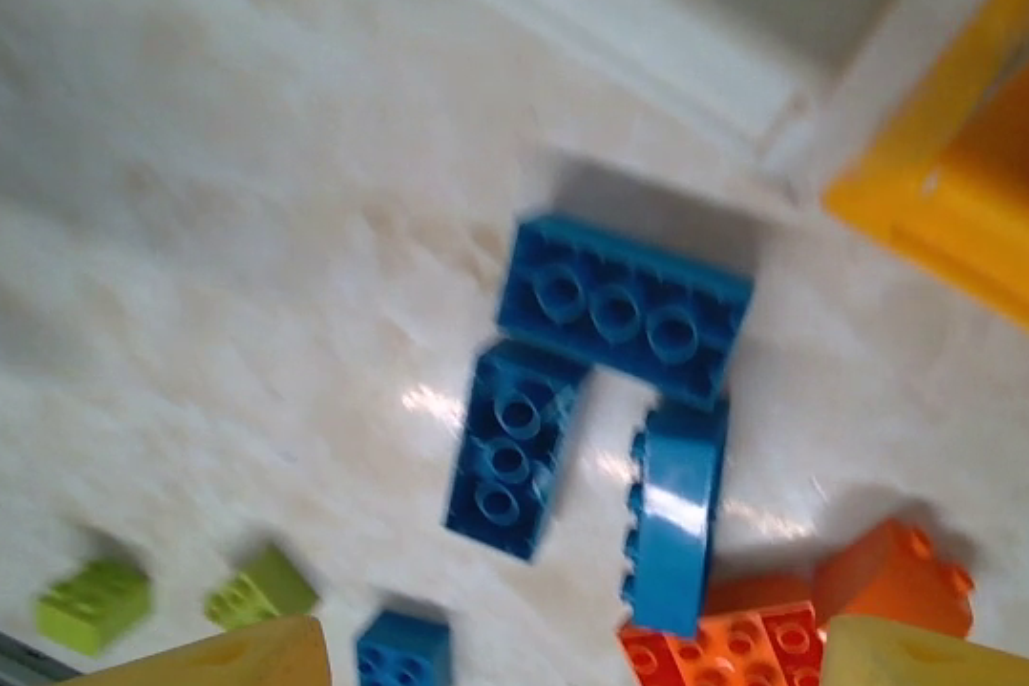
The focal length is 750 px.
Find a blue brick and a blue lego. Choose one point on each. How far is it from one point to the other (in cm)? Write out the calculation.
Blue brick: at (403, 652), depth ≈ 27.4 cm
Blue lego: at (594, 295), depth ≈ 20.1 cm
Offset across the image ≈ 14.1 cm
Depth offset = 27.4 - 20.1 = 7.3 cm
Distance = √(offset across the image² + depth offset²) = √(14.1² + 7.3²) = 15.9 cm
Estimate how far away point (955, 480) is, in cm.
21.0
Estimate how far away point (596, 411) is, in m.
0.237
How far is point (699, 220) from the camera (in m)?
0.206
